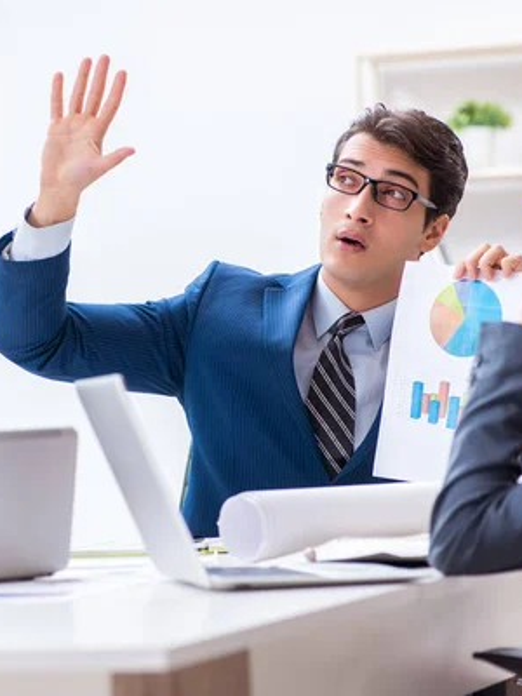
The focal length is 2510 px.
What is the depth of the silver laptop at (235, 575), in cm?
253.0
